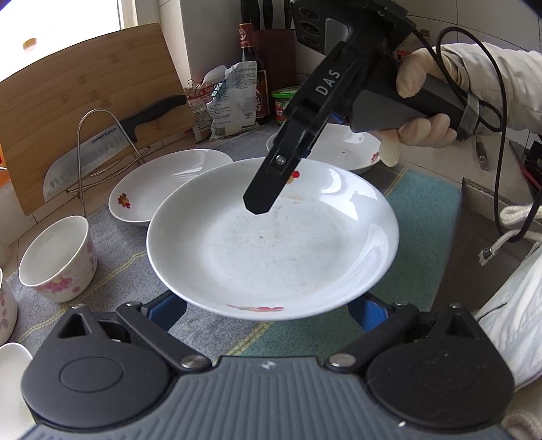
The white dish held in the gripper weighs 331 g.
Input: Is it the case that the white fruit-print plate at (271, 244) is closer to the camera than point (424, 185)? Write 1 for yes and 0 for no.
Output: 1
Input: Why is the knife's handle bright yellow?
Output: The knife's handle isn't yellow; it's black.
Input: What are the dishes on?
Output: They are on a grey and teal cloth or mat on a counter.
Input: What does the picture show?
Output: A black gripper holds a white bowl or plate over a kitchen counter with other white dishes, cups, a large knife and a wooden board, while a person in white holds a black device.
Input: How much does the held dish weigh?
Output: 331 g
Input: Please estimate how far the cutting board at (85, 102) lies from point (383, 31). Answer in a sentence.
Output: The direct distance between the cutting board at (85, 102) and point (383, 31) works out to 0.430 m.
Input: Please verify whether the lens is less than 0.1 m from the cutting board at (85, 102). Write 1 for yes and 0 for no.
Output: 0
